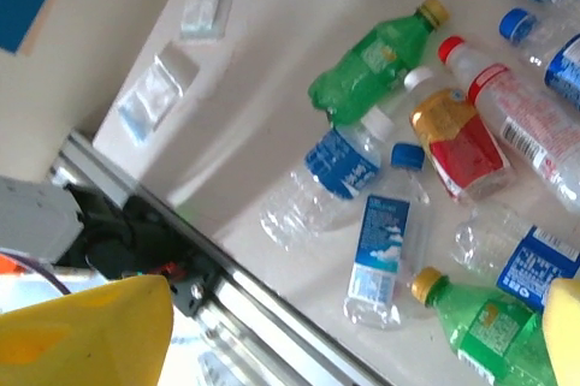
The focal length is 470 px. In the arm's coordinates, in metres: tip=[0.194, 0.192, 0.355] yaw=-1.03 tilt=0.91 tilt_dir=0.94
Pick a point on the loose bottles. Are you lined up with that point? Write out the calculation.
Loose bottles: pixel (456, 137)
Spot straight below the gripper: (548, 302)
Error right in the picture ≈ -0.049 m
Error up in the picture ≈ 0.130 m
Picture right, in the arm's axes = (cos(yaw), sin(yaw)) = (cos(-1.03), sin(-1.03)) = (0.515, -0.857)
Picture up, in the arm's axes = (-sin(yaw), cos(yaw)) = (0.857, 0.515)
Move = error right · picture right + error up · picture up = -0.049 · (0.515, -0.857) + 0.130 · (0.857, 0.515) = (0.086, 0.109) m
Target = tip + move = (0.194, 0.192) + (0.086, 0.109) = (0.280, 0.301) m
Length of the move = √(0.086² + 0.109²) = 0.139 m
Lined up (within 0.02 m)? 0.139 ≥ 0.02, so no
